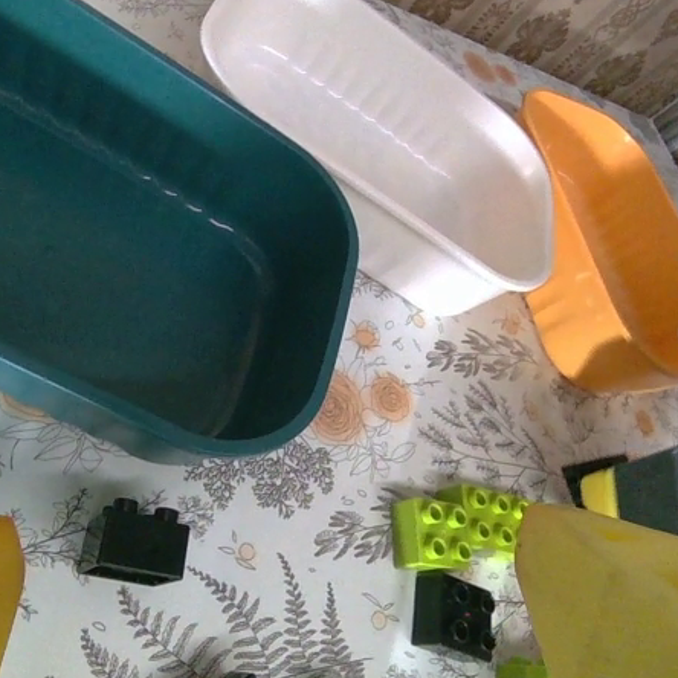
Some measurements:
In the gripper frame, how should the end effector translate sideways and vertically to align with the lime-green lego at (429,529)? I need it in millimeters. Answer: 81mm to the right, 142mm down
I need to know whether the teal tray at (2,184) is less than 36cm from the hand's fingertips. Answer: yes
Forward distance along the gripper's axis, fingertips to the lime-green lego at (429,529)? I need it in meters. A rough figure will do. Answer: 0.14m
